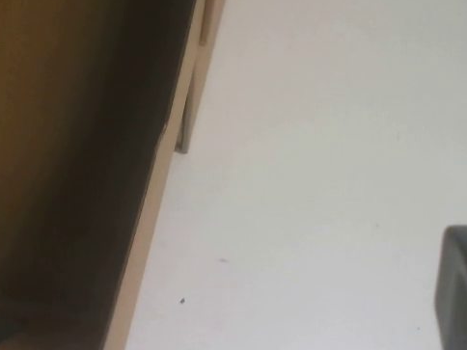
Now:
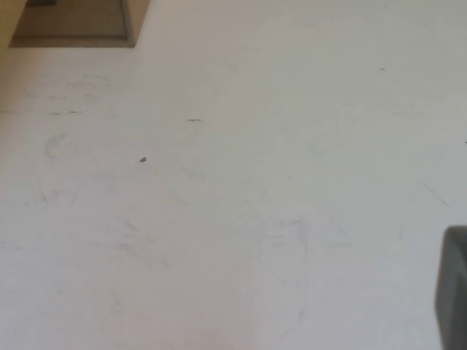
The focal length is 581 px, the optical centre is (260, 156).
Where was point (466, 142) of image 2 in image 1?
[428, 331]
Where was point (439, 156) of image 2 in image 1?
[405, 343]
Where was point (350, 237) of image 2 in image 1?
out of view
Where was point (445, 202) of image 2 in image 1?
out of view
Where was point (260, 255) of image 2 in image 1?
out of view
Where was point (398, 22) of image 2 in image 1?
[410, 169]
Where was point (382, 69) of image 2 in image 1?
[385, 231]
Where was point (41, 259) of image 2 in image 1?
out of view
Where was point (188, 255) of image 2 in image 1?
out of view
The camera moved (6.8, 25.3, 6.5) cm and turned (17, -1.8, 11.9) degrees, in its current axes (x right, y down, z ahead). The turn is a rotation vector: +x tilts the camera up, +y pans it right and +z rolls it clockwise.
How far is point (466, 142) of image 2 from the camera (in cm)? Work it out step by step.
Same point in image 1: (428, 331)
Lens distortion: small
Without the rotation = (428, 331) rotated by (-17, 1.8, -11.9) degrees = (530, 497)
Parallax in y = 497 - 142 = 355 px
Pixels from centre = 497 - 156 = 341 px
Depth = (focal length * move down - pixels from centre * move ahead) / parallax = (581 * 25.3 - 341 * 6.5) / 355 = (14699.3 - 2216.5) / 355 = 12482.8 / 355 = 35.2 cm
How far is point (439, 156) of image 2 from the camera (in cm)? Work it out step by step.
Same point in image 1: (405, 343)
Lens distortion: small
Without the rotation = (405, 343) rotated by (-17, 1.8, -11.9) degrees = (509, 518)
Parallax in y = 518 - 156 = 362 px
Pixels from centre = 518 - 156 = 362 px
Depth = (focal length * move down - pixels from centre * move ahead) / parallax = (581 * 25.3 - 362 * 6.5) / 362 = (14699.3 - 2353) / 362 = 12346.3 / 362 = 34.1 cm
